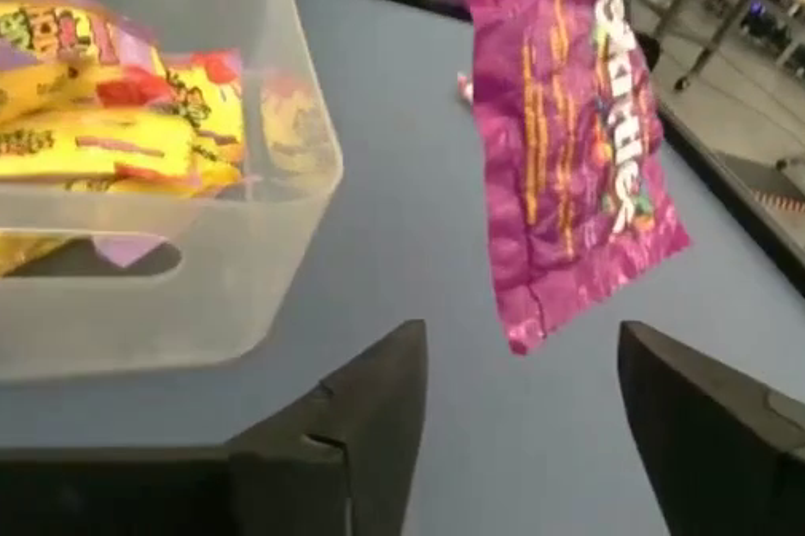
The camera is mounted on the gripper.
Operator: What left-right and up-down translation of the end effector aligns it with the magenta packet at [585, 227], leaving depth alone?
(a) right: 1.4 centimeters / down: 2.1 centimeters (b) right: 1.4 centimeters / up: 2.1 centimeters
Robot: b
Operator: In the direction the gripper is pointing, how far off is the magenta packet at [585, 227]?
(a) 2.1 centimeters (b) 1.1 centimeters
Robot: b
